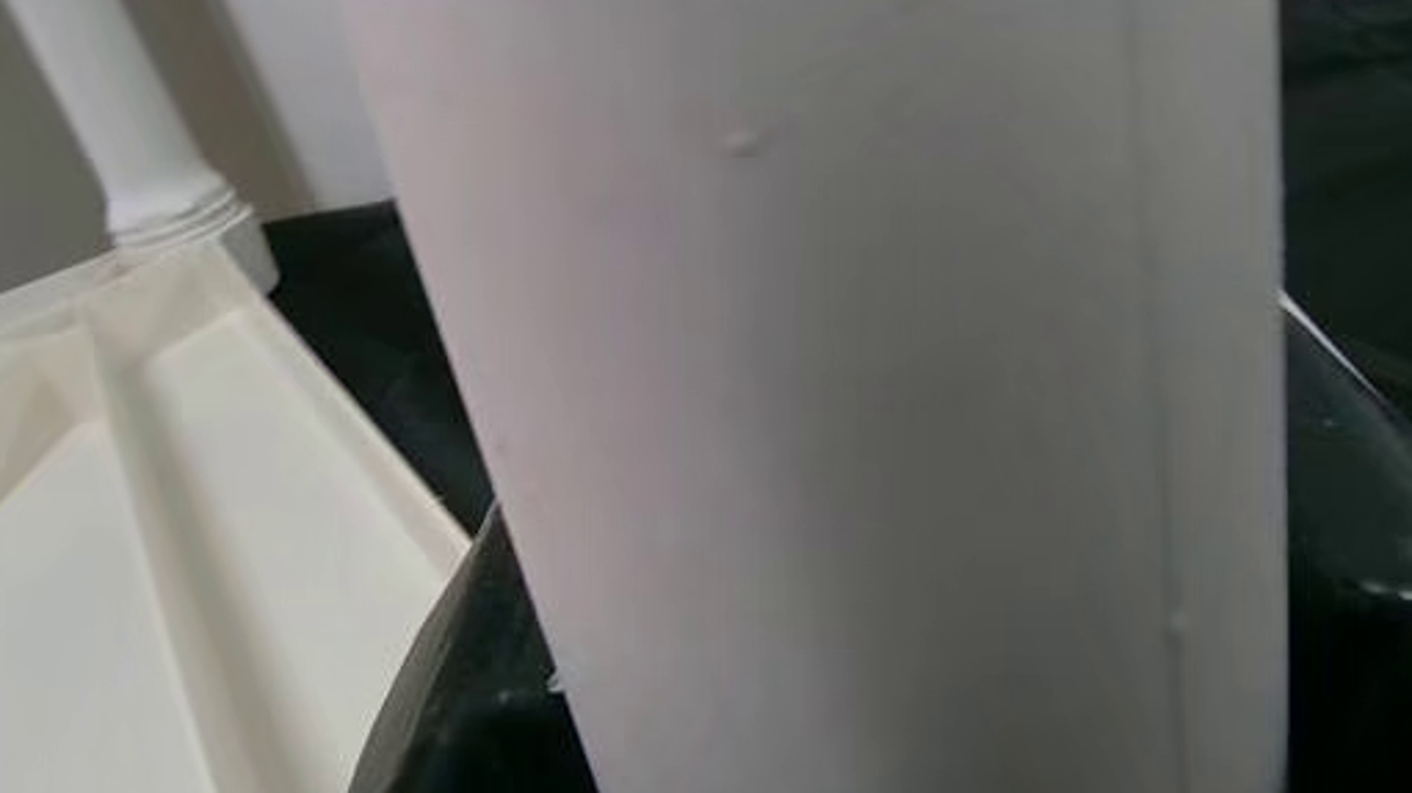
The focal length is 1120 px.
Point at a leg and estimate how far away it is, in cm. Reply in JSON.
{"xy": [830, 263], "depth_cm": 5.1}
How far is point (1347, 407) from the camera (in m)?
0.068
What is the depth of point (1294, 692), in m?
0.062
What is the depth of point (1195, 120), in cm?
5.3
